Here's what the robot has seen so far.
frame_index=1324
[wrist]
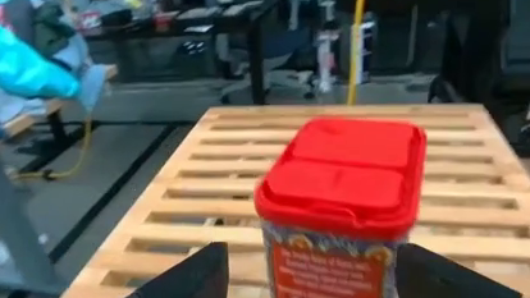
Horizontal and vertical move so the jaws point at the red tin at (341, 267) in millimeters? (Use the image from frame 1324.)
right by 12, then down by 8
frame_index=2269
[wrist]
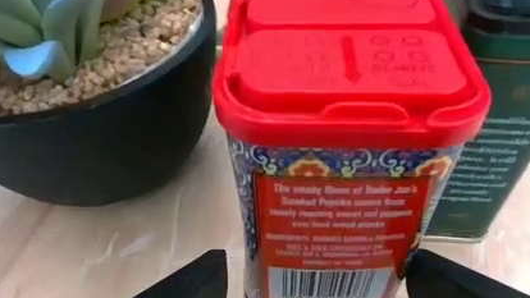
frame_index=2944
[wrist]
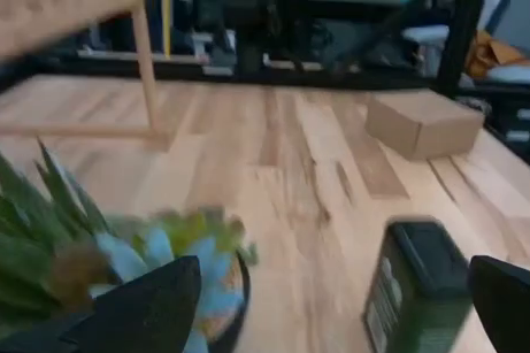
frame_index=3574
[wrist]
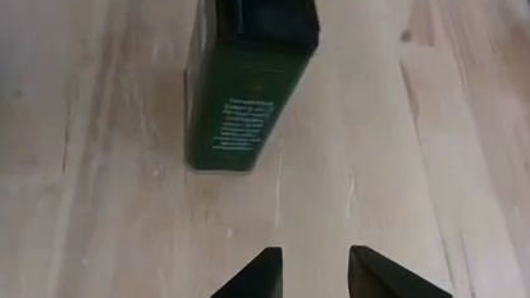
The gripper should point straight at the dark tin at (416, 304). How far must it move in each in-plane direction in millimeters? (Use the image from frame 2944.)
right by 49, then down by 47
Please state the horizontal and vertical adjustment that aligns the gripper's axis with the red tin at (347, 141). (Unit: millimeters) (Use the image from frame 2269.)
right by 4, then up by 40
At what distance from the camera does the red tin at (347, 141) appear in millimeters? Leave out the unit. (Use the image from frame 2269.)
70
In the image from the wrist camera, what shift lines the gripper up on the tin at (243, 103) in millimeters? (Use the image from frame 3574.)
left by 19, then up by 36
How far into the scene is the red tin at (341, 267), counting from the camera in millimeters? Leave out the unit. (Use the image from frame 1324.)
125
